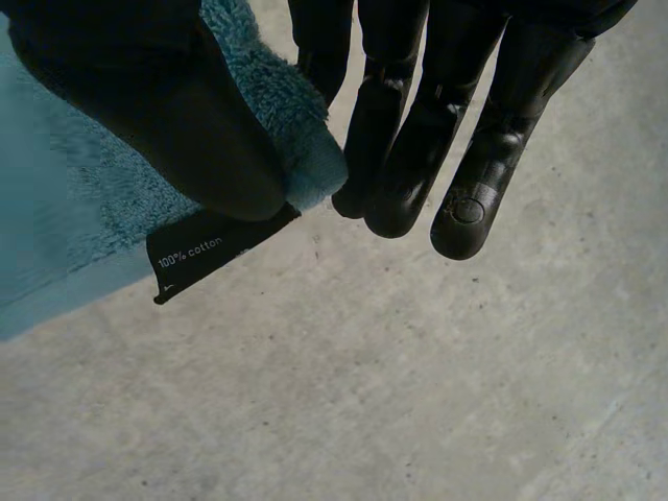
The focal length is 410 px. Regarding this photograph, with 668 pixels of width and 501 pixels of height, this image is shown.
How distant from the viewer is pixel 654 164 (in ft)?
2.897

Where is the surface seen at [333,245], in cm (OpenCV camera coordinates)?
(0.5, -0.2, 63.9)

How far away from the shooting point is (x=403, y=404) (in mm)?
707

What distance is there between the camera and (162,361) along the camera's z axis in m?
0.565

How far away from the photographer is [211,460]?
1.959 feet

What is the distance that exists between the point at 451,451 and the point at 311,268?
445 millimetres

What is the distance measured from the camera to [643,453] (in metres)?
0.957

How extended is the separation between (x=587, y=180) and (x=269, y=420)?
752 mm

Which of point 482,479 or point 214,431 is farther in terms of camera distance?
point 482,479

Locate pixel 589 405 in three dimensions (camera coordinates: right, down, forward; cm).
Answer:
(55.8, 34.2, 87.7)

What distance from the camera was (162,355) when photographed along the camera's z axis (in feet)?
1.851

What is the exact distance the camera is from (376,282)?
670mm

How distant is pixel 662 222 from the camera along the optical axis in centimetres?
90.7

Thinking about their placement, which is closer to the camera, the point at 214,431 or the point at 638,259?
the point at 214,431

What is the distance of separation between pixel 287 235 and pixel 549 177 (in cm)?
52.6

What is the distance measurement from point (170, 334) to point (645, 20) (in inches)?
42.56

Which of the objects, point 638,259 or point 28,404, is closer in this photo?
point 28,404
